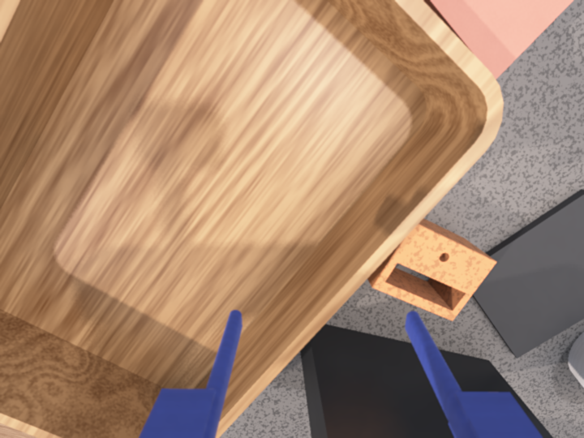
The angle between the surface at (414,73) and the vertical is 0 degrees.
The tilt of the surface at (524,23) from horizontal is 0 degrees.
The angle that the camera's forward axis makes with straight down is 21 degrees.
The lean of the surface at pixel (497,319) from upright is 89 degrees.
